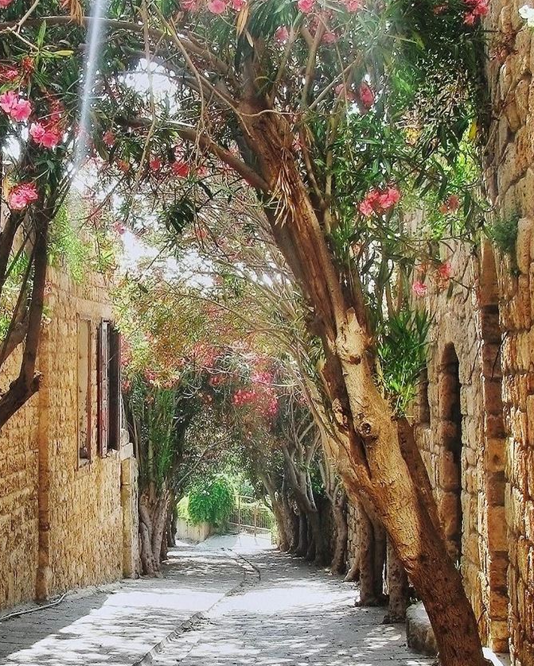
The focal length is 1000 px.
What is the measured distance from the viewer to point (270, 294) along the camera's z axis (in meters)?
9.40

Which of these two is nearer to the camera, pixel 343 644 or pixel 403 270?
pixel 403 270

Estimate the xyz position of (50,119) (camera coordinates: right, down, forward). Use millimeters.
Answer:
(-1048, -1035, 4795)

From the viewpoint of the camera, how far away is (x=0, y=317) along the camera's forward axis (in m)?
7.82

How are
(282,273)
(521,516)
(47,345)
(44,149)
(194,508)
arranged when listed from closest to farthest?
(521,516)
(44,149)
(282,273)
(47,345)
(194,508)

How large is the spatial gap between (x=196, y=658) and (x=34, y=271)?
3693 mm

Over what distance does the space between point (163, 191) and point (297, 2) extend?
57.6 inches

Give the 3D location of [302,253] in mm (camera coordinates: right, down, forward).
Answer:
(161, -356, 4474)

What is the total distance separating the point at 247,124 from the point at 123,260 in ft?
27.0

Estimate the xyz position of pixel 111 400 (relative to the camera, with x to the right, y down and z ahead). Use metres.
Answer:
(-2.21, 0.95, 14.08)

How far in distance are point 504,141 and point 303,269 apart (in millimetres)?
1084

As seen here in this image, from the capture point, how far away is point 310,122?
460 centimetres

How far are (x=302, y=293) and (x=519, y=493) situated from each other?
1.33 meters

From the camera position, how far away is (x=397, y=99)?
16.0 ft

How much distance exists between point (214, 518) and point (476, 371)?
3880cm

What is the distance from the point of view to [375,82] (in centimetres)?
489

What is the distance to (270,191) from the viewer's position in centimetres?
445

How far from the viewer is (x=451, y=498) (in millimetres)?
7099

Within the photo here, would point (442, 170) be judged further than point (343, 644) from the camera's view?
No

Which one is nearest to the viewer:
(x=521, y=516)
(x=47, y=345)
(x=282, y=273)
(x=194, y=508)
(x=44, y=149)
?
(x=521, y=516)

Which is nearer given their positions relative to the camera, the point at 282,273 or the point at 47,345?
the point at 282,273

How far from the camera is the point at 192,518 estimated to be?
1689 inches

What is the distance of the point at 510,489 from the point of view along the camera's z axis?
4.61 metres
